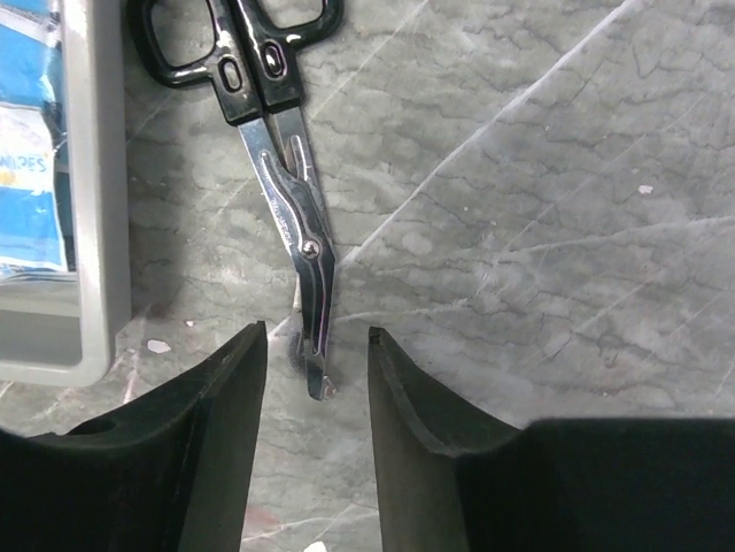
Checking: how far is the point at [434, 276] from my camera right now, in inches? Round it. Around 7 in.
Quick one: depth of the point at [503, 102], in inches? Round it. Around 6 in.
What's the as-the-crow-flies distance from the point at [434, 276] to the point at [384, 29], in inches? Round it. Around 3 in.
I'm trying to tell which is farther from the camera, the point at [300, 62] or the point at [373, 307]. The point at [373, 307].
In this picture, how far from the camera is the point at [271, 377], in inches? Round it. Around 7 in.
